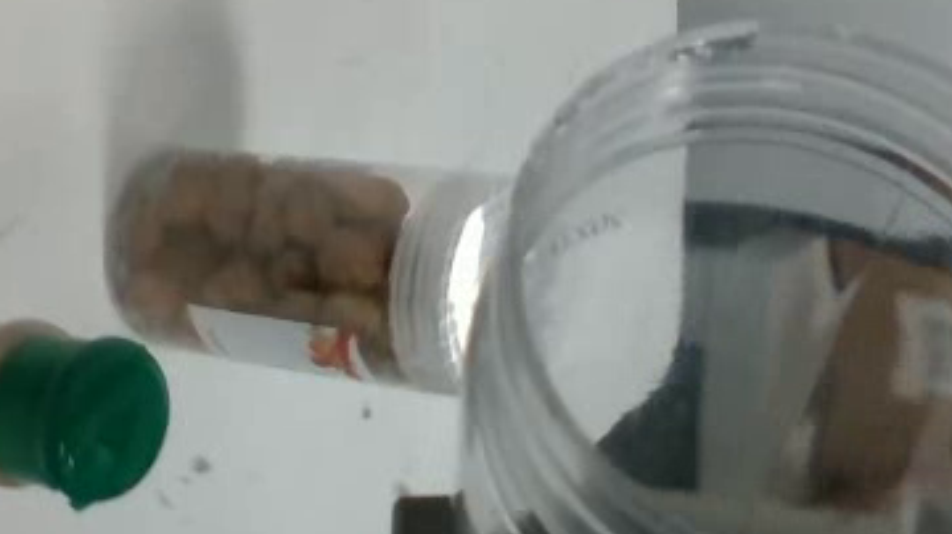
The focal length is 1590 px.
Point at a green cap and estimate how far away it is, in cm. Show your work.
Pixel: (75, 411)
Endpoints: (72, 503), (77, 342)
Size in pixels = √((77 - 72)² + (503 - 342)²) = 161 px
True size ≈ 3.4 cm
Depth = focal length · true size / size in pixels = 1590 · 3.4 / 161 = 33.6 cm
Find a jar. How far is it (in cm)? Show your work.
Pixel: (321, 265)
Endpoints: (281, 365), (312, 159)
Size in pixels = √((312 - 281)² + (365 - 159)²) = 208 px
True size ≈ 6.1 cm
Depth = focal length · true size / size in pixels = 1590 · 6.1 / 208 = 46.6 cm
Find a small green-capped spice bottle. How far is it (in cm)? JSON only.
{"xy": [22, 403], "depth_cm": 33.6}
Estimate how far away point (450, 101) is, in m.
0.634
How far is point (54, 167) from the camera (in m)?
0.456
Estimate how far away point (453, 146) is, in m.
0.641
